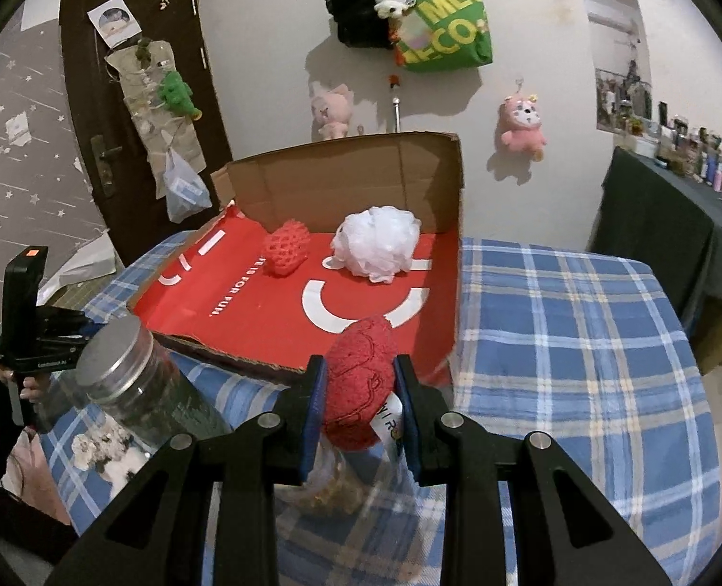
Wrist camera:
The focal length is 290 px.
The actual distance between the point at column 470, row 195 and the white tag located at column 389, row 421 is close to 1.223 m.
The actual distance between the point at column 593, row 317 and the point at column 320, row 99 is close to 1.228 m.
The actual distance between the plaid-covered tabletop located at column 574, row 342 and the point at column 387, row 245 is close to 0.207 m.
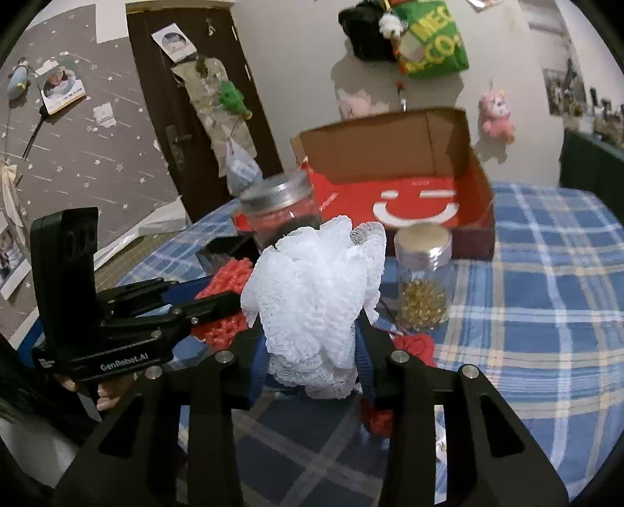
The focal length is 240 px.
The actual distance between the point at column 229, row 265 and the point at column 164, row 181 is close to 1.038 m.
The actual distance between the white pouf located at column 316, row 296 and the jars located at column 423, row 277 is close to 0.081 m.
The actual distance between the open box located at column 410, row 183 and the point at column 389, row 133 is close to 0.105 m.
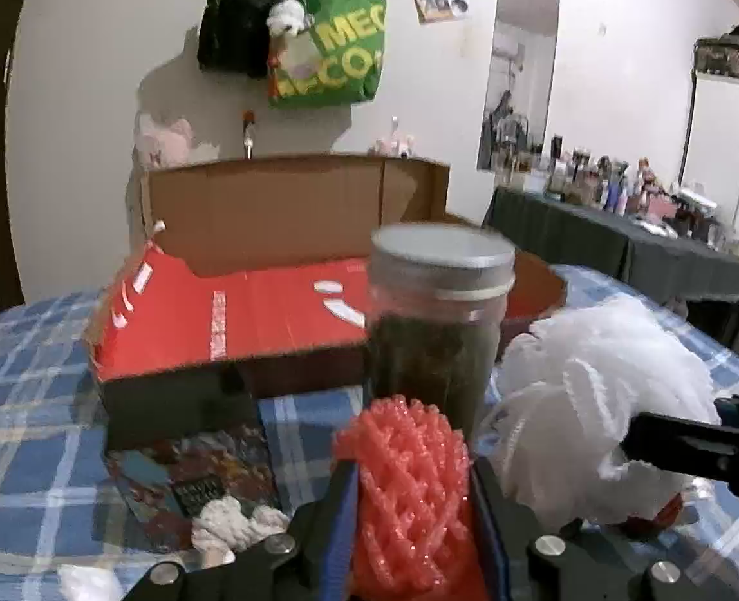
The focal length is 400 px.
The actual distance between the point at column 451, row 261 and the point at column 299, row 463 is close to 0.143 m.
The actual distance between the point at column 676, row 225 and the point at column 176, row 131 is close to 1.897 m.
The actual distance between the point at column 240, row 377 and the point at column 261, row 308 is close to 0.214 m.
